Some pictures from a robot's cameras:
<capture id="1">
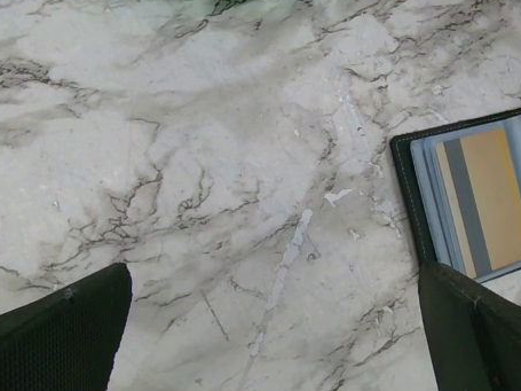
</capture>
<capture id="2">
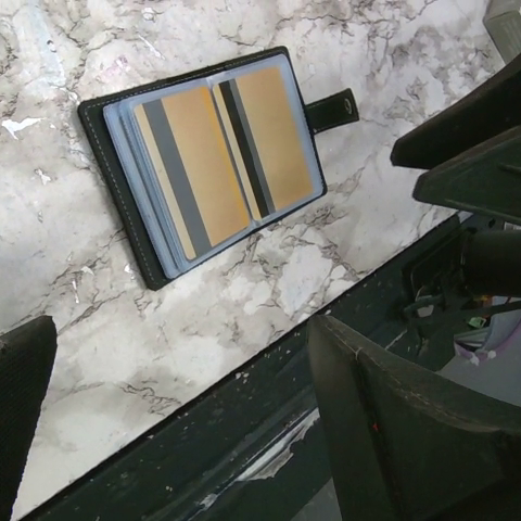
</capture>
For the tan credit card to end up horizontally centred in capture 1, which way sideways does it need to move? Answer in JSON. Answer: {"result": "left"}
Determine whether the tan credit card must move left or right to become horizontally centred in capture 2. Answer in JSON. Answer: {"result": "right"}
